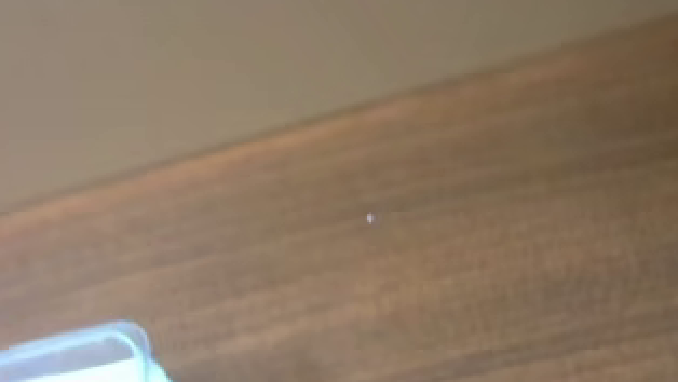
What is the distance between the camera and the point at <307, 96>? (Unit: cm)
Approximately 54.2cm.
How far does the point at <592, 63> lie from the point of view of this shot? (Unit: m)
Close to 0.519m.
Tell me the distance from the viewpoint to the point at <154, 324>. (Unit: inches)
19.6in from the camera.
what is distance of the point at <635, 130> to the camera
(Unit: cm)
Close to 47.4cm.
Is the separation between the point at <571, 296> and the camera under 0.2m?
Nope
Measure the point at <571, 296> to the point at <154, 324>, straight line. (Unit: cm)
I'd say 28.0cm.
